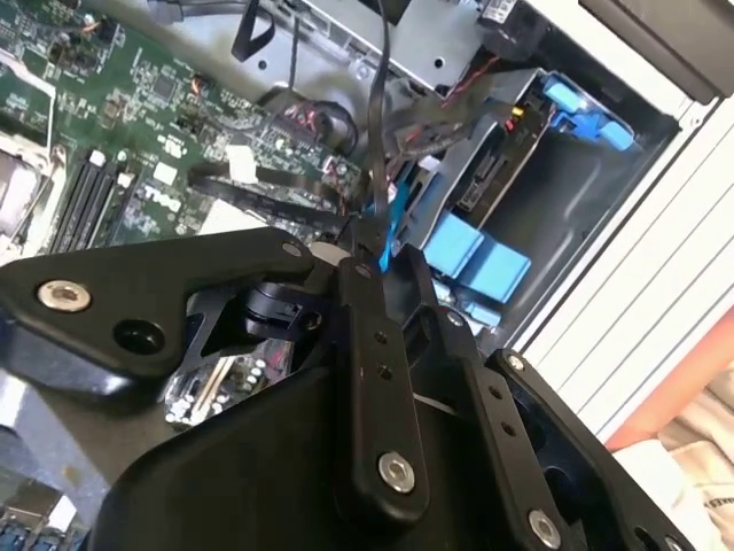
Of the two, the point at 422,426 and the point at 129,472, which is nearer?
the point at 129,472

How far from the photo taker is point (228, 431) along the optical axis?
6.6 centimetres

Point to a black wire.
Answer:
[376,125]

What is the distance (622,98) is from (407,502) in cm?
20.1

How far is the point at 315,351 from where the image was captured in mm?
102

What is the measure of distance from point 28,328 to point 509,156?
191 mm

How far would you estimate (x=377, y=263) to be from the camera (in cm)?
12.7

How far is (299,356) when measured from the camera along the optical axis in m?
0.11

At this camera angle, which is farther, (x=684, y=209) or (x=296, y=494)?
(x=684, y=209)

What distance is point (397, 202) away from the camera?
265 millimetres

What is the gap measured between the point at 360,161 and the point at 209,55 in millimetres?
125

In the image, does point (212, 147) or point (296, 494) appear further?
point (212, 147)

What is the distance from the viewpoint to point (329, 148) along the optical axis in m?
0.33

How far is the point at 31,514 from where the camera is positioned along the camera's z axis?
0.28 metres

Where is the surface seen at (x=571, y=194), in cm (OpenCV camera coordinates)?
(11.5, -4.5, 25.2)

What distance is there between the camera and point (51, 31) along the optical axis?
0.28m

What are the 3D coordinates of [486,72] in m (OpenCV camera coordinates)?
(0.065, -0.109, 0.244)
